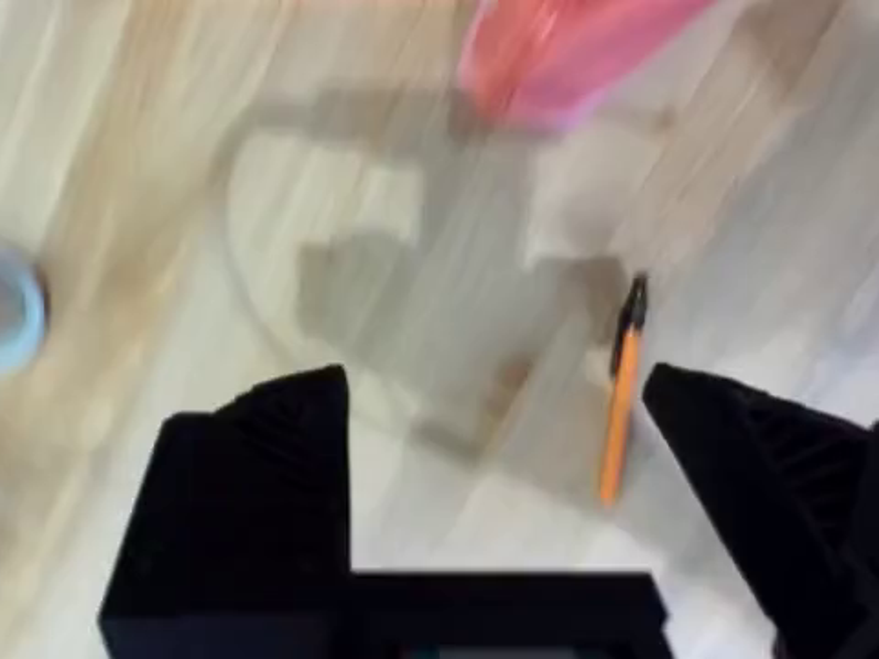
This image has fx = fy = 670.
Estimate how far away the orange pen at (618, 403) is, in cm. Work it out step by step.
Physical span ~ 14.1 cm
Opposite edges: (604, 501), (638, 275)
Span in pixels = sqrt((638 - 604)**2 + (501 - 275)**2) = 229 px
Distance from the camera = focal length * physical span / span in pixels = 670 * 14.1 / 229 = 41.3 cm
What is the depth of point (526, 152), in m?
0.390
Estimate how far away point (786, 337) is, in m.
0.390
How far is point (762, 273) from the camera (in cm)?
38.6
